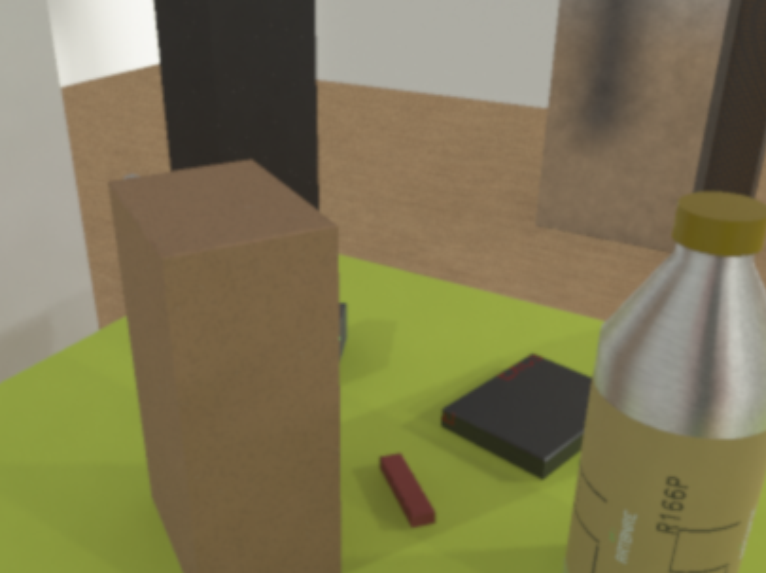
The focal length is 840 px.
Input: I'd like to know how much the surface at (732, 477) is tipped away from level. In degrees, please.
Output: 90 deg
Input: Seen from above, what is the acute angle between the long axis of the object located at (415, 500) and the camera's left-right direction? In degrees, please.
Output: 71 deg
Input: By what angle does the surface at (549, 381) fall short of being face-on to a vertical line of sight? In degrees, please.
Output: 0 deg
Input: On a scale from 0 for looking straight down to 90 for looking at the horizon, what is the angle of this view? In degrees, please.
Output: 64 deg
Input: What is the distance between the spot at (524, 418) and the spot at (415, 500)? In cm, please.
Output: 9.3 cm
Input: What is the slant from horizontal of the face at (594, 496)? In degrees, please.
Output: 90 deg
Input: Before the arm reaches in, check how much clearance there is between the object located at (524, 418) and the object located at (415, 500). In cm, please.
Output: 4.3 cm
